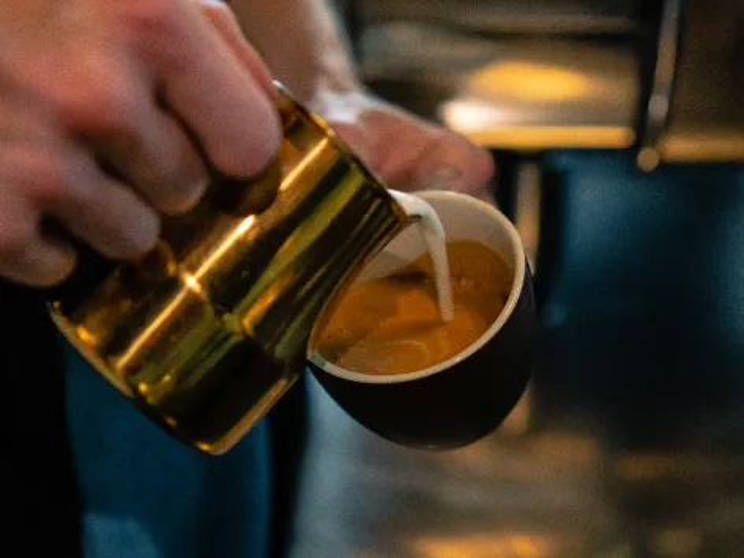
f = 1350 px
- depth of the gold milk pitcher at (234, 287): 40.0 centimeters
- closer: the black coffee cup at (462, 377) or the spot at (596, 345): the black coffee cup at (462, 377)
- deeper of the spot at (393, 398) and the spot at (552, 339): the spot at (552, 339)
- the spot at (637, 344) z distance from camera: 68.3 centimeters
